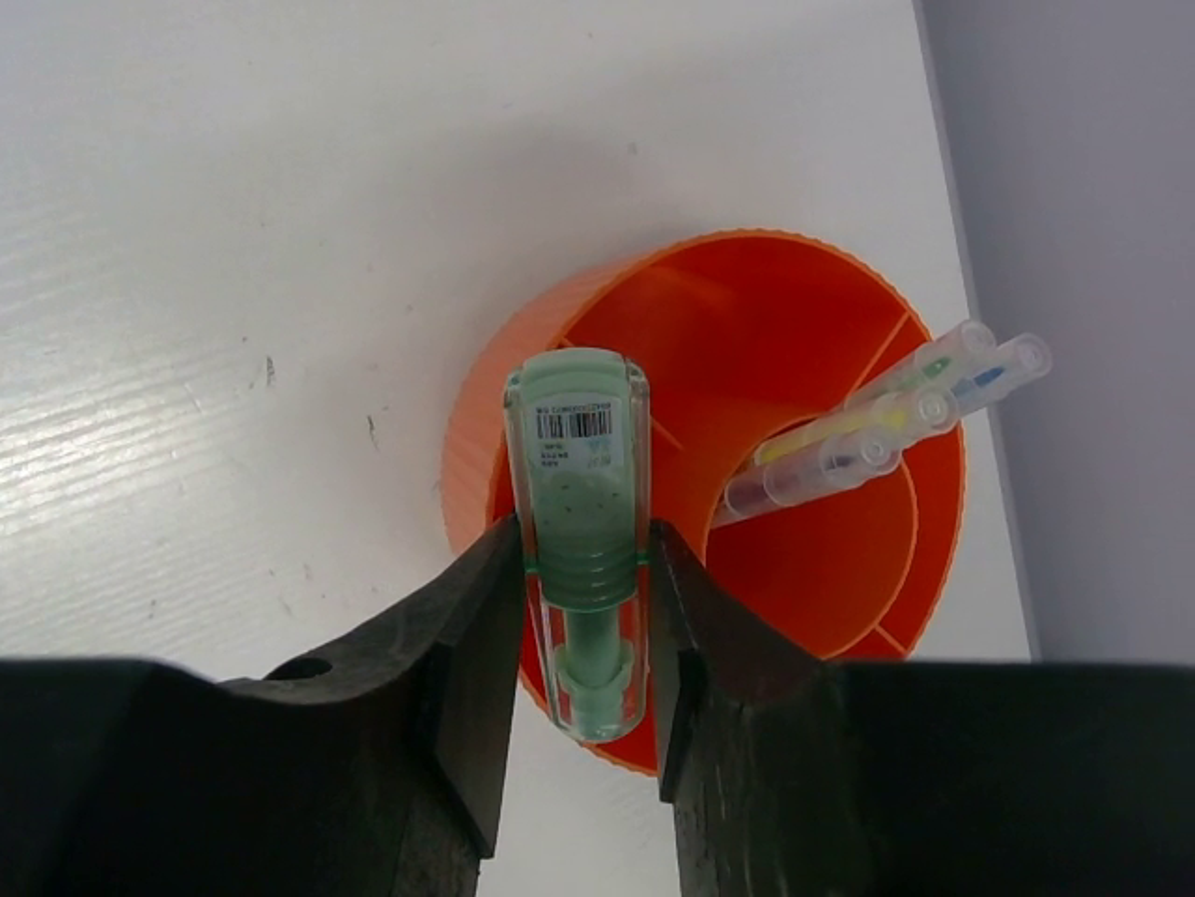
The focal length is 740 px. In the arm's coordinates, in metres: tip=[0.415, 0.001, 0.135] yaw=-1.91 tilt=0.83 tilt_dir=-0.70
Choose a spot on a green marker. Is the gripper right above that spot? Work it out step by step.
Green marker: at (579, 486)
Going straight down, the gripper lands at: (585, 537)
Error right in the image ≈ -0.004 m
Error up in the image ≈ 0.012 m
Image right, in the arm's axes = (cos(yaw), sin(yaw)) = (cos(-1.91), sin(-1.91)) = (-0.333, -0.943)
Image up, in the arm's axes = (-sin(yaw), cos(yaw)) = (0.943, -0.333)
Move = error right × image right + error up × image up = -0.004 × (-0.333, -0.943) + 0.012 × (0.943, -0.333) = (0.013, 0.000) m
New position = tip + move = (0.415, 0.001) + (0.013, 0.000) = (0.428, 0.001) m
Distance to move = √(0.013² + 0.000²) = 0.013 m
Lined up (within 0.02 m)? 0.013 < 0.02, so yes
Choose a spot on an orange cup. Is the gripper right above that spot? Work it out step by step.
Orange cup: at (747, 240)
Going straight down, the gripper lands at: (585, 537)
Error right in the image ≈ 0.055 m
Error up in the image ≈ 0.067 m
Image right, in the arm's axes = (cos(yaw), sin(yaw)) = (cos(-1.91), sin(-1.91)) = (-0.333, -0.943)
Image up, in the arm's axes = (-sin(yaw), cos(yaw)) = (0.943, -0.333)
Move = error right × image right + error up × image up = 0.055 × (-0.333, -0.943) + 0.067 × (0.943, -0.333) = (0.045, -0.074) m
New position = tip + move = (0.415, 0.001) + (0.045, -0.074) = (0.460, -0.073) m
Distance to move = √(0.045² + (-0.074)²) = 0.087 m
Lined up (within 0.02 m)? 0.087 ≥ 0.02, so no
